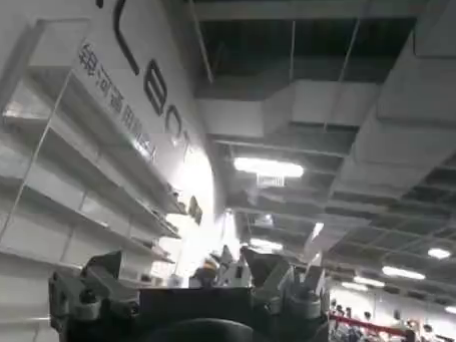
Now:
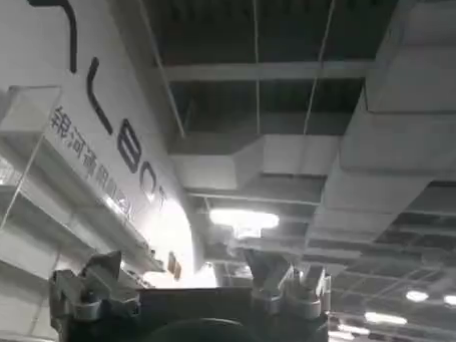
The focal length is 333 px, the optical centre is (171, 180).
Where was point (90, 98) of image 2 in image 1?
[117, 35]
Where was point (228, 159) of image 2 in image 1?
[255, 106]
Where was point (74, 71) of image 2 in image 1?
[101, 6]
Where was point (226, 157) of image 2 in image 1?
[254, 104]
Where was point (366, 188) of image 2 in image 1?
[400, 140]
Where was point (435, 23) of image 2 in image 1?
out of view
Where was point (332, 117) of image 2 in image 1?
[373, 62]
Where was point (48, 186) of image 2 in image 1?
[76, 124]
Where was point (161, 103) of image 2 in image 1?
[190, 44]
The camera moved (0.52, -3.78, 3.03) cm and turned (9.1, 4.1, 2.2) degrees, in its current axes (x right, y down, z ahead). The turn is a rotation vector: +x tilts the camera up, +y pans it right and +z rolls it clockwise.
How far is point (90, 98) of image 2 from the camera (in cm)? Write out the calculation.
Match in image 1: (117, 35)
Lens distortion: small
Corrected for the turn = (117, 35) rotated by (-9.1, -4.1, -2.2) degrees = (91, 95)
Disparity in y = 95 - 98 = -3 px, too small to triangulate
Depth ≈ 300.6 cm
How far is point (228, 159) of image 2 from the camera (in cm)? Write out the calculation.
Match in image 1: (255, 106)
Lens distortion: small
Corrected for the turn = (255, 106) rotated by (-9.1, -4.1, -2.2) degrees = (227, 158)
Disparity in x = 227 - 228 = -1 px, too small to triangulate
Depth ≈ 541.2 cm
